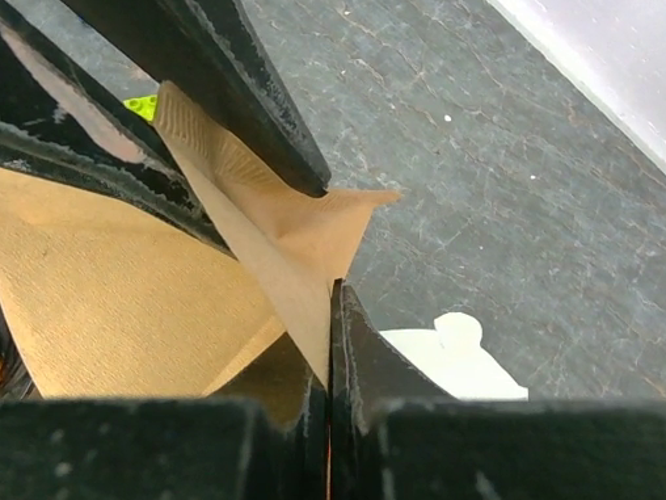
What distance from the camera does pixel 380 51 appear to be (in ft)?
1.863

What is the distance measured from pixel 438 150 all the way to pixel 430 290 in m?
0.141

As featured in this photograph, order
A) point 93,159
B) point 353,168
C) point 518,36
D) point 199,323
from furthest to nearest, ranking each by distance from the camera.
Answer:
point 518,36 > point 353,168 > point 199,323 > point 93,159

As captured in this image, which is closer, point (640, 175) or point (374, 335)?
point (374, 335)

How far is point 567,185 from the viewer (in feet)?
1.751

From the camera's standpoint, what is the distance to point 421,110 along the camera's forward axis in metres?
0.545

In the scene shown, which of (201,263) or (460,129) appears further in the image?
(460,129)

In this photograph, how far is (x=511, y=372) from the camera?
0.454 m

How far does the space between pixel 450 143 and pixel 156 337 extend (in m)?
0.443

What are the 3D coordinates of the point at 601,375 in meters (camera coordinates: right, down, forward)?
(0.220, 0.103, 0.464)

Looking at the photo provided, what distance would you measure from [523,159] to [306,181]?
18.66 inches

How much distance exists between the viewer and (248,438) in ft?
0.120

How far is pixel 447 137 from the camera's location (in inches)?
21.13

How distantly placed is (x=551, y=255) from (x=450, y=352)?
12.89 inches

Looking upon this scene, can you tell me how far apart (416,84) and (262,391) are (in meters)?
0.519

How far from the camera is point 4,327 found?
27.0 centimetres

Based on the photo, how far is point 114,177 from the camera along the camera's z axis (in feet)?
0.256

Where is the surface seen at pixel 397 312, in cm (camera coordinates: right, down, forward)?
(5.3, 5.1, 46.1)

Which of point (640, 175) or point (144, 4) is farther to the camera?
point (640, 175)

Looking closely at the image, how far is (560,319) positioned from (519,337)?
4.2 centimetres

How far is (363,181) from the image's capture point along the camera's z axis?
0.504m

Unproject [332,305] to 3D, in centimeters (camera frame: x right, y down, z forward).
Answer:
(0.0, 1.2, 12.7)

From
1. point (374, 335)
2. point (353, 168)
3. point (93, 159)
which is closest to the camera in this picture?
point (93, 159)
